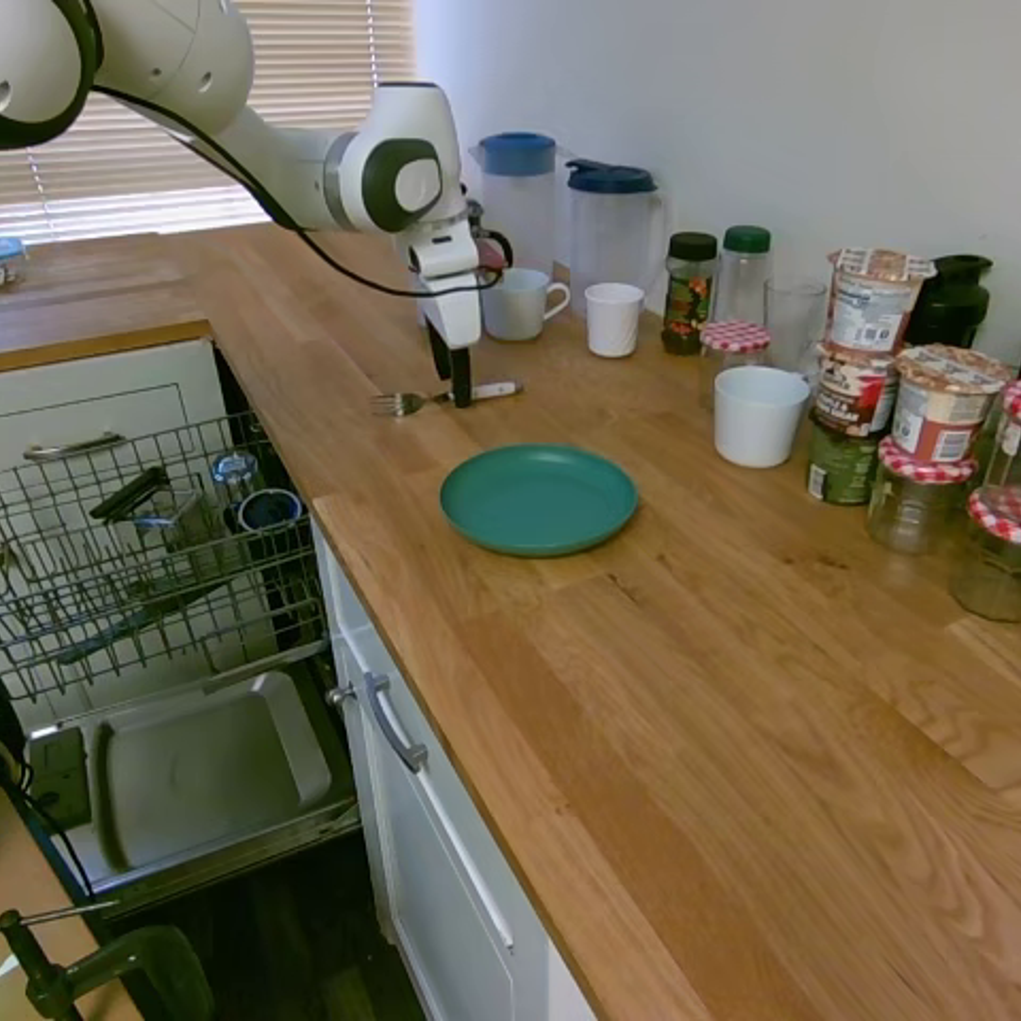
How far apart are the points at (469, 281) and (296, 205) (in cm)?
18.5
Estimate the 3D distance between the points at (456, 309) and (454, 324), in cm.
1.6
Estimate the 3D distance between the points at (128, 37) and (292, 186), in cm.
27.3
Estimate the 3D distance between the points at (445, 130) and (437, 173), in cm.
5.3
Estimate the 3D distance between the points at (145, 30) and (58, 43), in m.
0.111
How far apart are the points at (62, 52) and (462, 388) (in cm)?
56.4
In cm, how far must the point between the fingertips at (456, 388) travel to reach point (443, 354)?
5.0
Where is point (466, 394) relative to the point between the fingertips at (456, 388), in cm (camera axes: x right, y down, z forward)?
1.7, 1.4, -4.6
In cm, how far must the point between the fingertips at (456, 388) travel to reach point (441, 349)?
5.4
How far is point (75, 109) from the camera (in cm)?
47.6
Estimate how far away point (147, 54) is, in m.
0.550
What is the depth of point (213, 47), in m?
0.578
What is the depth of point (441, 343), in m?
1.037
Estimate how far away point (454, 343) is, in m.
0.895
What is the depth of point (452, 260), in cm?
85.9
